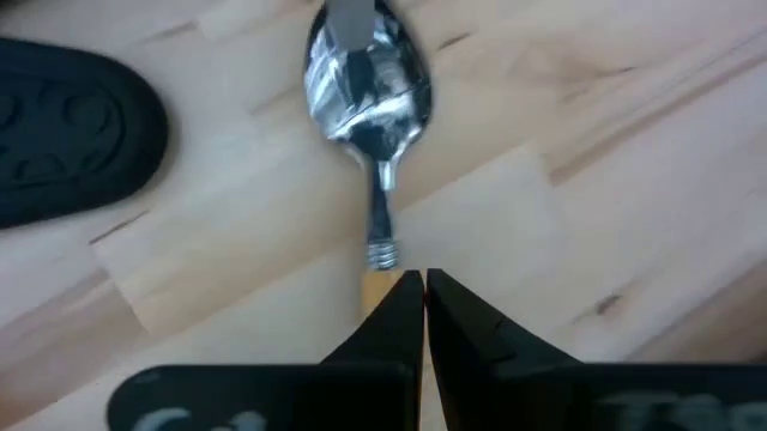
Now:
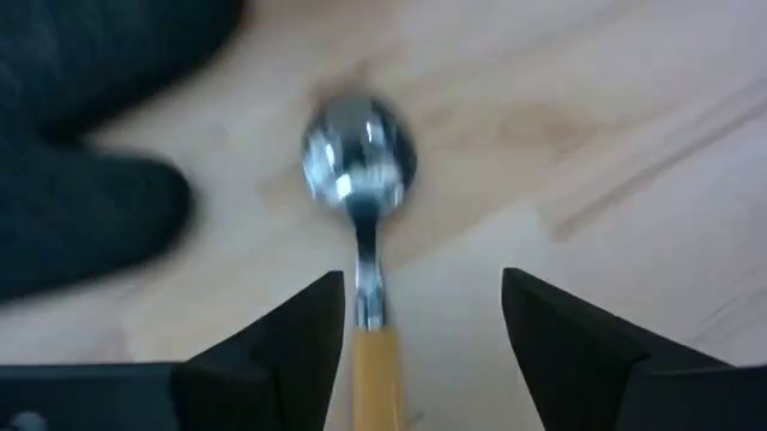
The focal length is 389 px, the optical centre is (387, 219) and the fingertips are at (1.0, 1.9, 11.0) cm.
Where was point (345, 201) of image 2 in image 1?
[356, 139]
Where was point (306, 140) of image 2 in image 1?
[307, 58]
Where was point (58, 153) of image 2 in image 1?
out of view
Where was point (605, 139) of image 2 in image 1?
[611, 83]
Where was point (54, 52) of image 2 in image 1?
out of view
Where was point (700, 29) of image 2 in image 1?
out of view
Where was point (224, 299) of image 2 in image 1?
[218, 237]
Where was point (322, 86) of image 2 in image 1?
out of view
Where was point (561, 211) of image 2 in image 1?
[560, 156]
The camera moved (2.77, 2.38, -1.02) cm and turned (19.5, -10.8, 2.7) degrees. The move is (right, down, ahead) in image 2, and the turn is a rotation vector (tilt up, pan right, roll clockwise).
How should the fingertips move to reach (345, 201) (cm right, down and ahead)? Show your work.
In image 1: (356, 139)
Lens distortion: small
Without the rotation = (356, 139) rotated by (-19.5, 10.8, -2.7) degrees = (430, 273)
Shift in x = 430 − 345 = 85 px
Pixels from centre = 430 − 387 = 43 px
Depth = (focal length × move right − pixels from centre × move ahead) ÷ shift = (389 × 2.77 − 43 × (-1.02)) ÷ 85 = (1077.53 − (-43.86)) ÷ 85 = 1121.39 ÷ 85 = 13.2 cm
Right of the camera = (x − centre x) × depth ÷ focal length = (345 − 387) × 13.2 ÷ 389 = -1.4 cm
Down from the camera = (y − centre y) × depth ÷ focal length = (201 − 219) × 13.2 ÷ 389 = -0.6 cm
Offset = (right, down, depth) − fingertips = (-1.4, -0.6, 13.2) − (1.0, 1.9, 11.0) = (-2.4, -2.5, 2.2) cm
Would the fingertips close on that exact spot? no
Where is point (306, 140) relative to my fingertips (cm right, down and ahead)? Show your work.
In image 1: (307, 58)
Lens distortion: small
Without the rotation = (307, 58) rotated by (-19.5, 10.8, -2.7) degrees = (381, 203)
Shift in x = 381 − 306 = 75 px
Pixels from centre = 381 − 387 = -6 px
Depth = (focal length × move right − pixels from centre × move ahead) ÷ shift = (389 × 2.77 − (-6) × (-1.02)) ÷ 75 = (1077.53 − 6.12) ÷ 75 = 1071.41 ÷ 75 = 14.3 cm
Right of the camera = (x − centre x) × depth ÷ focal length = (306 − 387) × 14.3 ÷ 389 = -3.0 cm
Down from the camera = (y − centre y) × depth ÷ focal length = (140 − 219) × 14.3 ÷ 389 = -2.9 cm
Offset = (right, down, depth) − fingertips = (-3.0, -2.9, 14.3) − (1.0, 1.9, 11.0) = (-4.0, -4.8, 3.3) cm
Would the fingertips close on that exact spot? no
